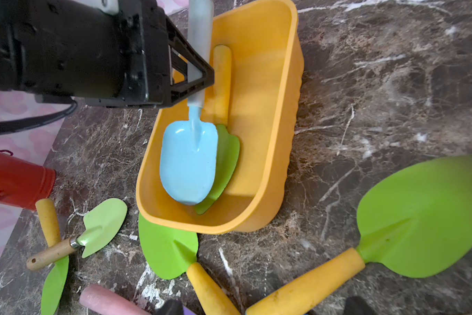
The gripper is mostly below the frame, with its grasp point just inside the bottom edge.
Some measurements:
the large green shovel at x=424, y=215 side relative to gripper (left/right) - Right.
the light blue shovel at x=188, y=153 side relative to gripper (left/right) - Left.
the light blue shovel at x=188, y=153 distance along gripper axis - 17.7 centimetres.
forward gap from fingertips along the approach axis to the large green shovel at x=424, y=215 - 8.8 centimetres.
